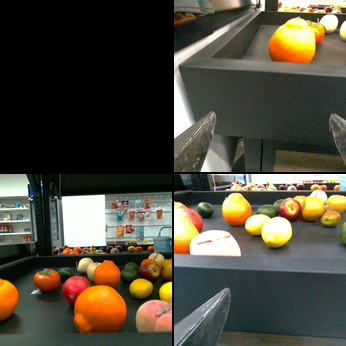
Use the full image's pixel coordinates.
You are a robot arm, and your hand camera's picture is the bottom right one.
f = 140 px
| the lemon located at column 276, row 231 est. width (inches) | 3.1 |
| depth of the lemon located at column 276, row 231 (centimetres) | 32.2 |
